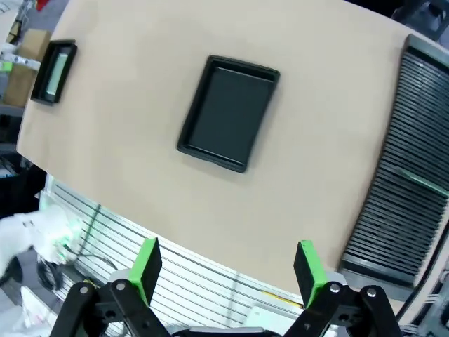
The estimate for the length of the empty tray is 190mm.
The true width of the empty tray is 130mm.
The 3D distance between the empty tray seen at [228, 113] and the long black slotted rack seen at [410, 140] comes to 346mm.
